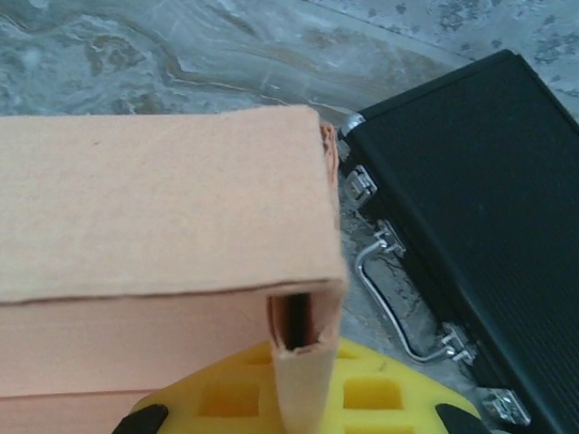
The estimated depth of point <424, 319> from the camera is thirty-five centimetres.
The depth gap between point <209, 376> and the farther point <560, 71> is thirty-nine centimetres.
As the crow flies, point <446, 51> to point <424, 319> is thirty-one centimetres.
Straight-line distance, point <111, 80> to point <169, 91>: five centimetres.
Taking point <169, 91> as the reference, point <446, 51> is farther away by eight centimetres.
